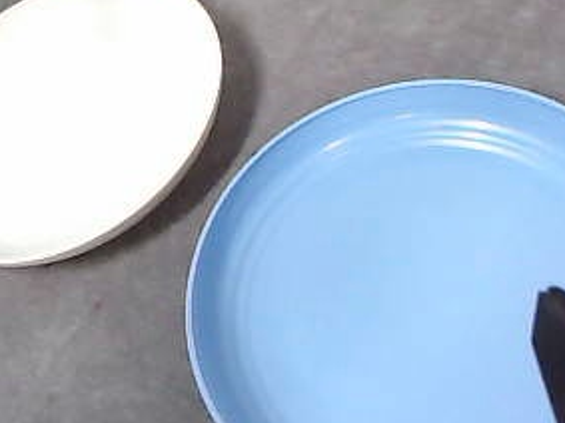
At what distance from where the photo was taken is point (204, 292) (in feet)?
1.33

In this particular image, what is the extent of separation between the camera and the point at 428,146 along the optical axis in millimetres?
424

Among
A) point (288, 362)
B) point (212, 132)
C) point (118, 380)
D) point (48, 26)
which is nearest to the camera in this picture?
point (288, 362)

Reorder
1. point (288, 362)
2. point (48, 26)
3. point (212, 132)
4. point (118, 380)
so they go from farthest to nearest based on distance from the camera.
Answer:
1. point (48, 26)
2. point (212, 132)
3. point (118, 380)
4. point (288, 362)

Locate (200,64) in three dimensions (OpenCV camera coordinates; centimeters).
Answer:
(-4.4, -7.9, 47.9)

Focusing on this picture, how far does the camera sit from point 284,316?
0.40 meters

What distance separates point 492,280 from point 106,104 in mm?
237

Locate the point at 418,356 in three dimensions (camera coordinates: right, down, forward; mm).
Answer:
(54, 58, 380)

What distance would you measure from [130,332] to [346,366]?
0.11 meters

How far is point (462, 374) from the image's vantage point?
372 millimetres

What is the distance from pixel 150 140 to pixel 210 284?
4.06 inches

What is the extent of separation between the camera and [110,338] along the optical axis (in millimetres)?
431

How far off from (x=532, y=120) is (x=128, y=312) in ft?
0.67

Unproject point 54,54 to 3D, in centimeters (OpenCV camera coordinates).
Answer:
(-14.1, -9.7, 54.4)

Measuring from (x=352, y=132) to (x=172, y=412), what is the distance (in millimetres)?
152

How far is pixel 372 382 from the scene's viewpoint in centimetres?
38.0

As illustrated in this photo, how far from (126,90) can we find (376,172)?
0.16m

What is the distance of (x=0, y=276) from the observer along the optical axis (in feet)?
1.54

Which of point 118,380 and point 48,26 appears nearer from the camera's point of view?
point 118,380

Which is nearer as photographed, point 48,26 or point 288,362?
point 288,362

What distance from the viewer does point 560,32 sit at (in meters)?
0.45

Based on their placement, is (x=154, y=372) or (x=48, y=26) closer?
(x=154, y=372)

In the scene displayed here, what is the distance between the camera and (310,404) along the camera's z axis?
0.38 metres
